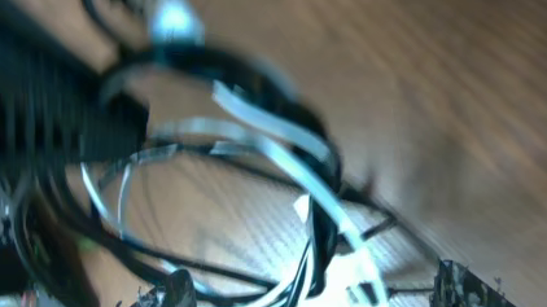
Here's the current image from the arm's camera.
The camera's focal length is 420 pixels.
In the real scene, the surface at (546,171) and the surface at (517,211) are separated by 0.032 m, point to point.
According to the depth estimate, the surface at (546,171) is 0.262 m from the camera.
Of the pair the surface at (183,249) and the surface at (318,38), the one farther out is the surface at (183,249).
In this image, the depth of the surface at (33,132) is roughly 0.127 m.
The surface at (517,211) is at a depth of 0.268 m.
